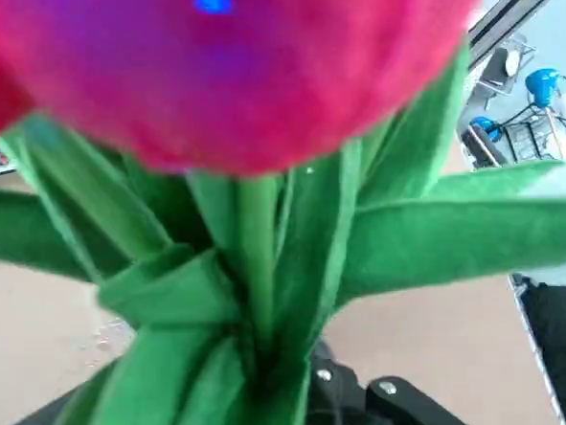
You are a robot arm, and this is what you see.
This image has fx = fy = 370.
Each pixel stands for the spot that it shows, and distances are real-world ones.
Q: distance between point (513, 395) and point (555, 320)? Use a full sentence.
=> distance from point (513, 395) to point (555, 320) is roughly 32.5 cm
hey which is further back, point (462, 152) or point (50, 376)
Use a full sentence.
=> Between point (462, 152) and point (50, 376), the one lying at greater depth is point (462, 152).
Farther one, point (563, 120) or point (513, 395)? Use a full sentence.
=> Between point (513, 395) and point (563, 120), the one that lies farther from the camera is point (563, 120).
